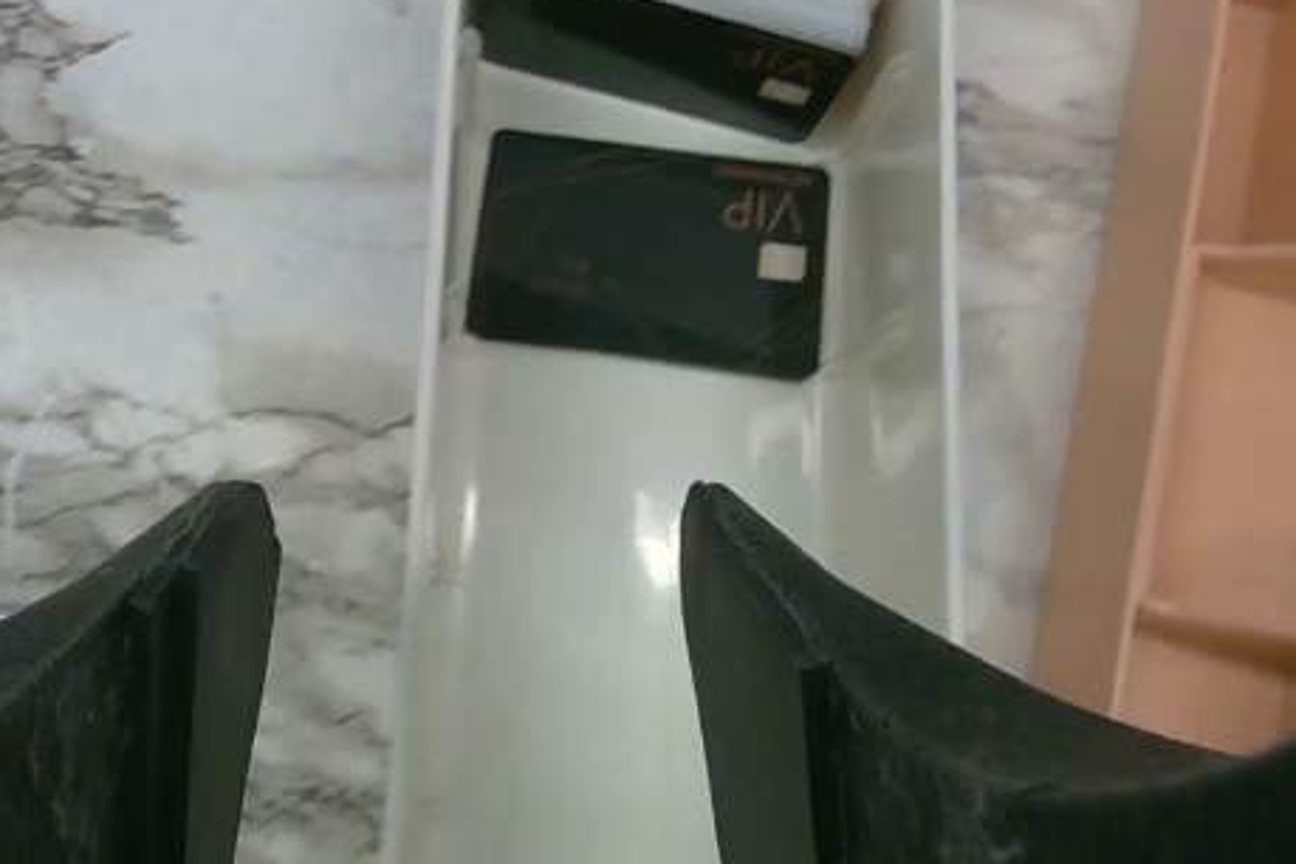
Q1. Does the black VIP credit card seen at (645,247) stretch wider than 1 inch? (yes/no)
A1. yes

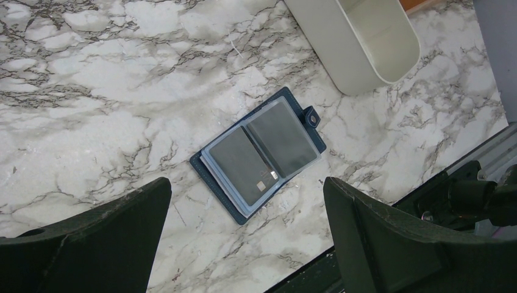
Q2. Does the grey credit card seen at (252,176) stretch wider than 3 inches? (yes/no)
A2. no

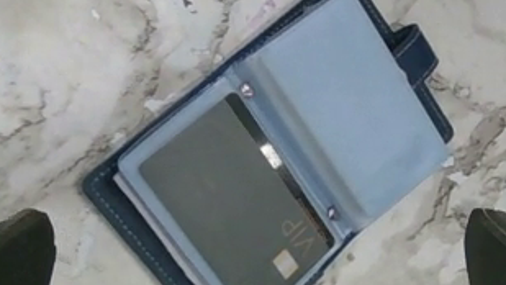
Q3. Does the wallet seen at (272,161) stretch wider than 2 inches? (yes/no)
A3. yes

